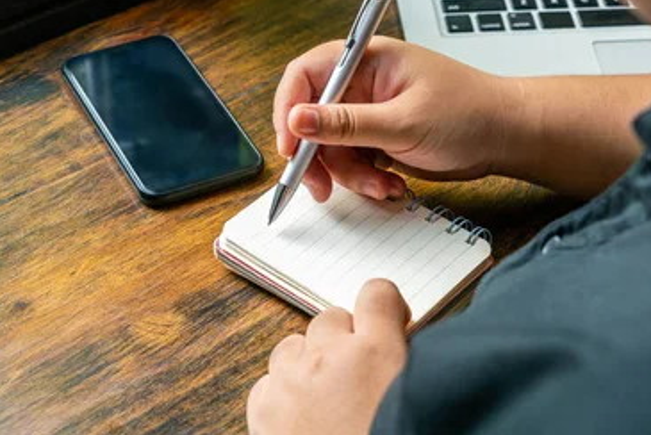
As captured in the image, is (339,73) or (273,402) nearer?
(273,402)

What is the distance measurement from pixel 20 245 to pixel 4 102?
0.19m

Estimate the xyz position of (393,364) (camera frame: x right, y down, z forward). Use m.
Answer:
(0.04, 0.09, 0.72)

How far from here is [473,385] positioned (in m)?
0.49

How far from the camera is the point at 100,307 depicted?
80cm

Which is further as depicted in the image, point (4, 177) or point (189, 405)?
point (4, 177)

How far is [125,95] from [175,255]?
0.19m

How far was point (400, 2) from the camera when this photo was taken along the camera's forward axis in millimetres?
1083

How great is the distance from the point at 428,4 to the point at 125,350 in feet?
1.61

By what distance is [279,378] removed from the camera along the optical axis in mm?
728

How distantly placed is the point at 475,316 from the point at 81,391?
324 millimetres

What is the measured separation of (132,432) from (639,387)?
38 cm

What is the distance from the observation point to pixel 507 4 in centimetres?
108

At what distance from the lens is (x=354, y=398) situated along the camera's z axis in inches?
27.7

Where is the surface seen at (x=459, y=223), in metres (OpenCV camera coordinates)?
(0.10, 0.00, 0.87)

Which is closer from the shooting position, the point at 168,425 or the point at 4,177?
the point at 168,425

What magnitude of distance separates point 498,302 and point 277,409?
0.74 feet

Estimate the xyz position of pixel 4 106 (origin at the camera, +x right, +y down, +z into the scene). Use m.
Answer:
(-0.28, -0.10, 0.98)

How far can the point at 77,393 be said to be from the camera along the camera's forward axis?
74cm

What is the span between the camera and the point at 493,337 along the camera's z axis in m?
0.49

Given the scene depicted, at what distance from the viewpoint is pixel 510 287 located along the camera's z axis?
55cm
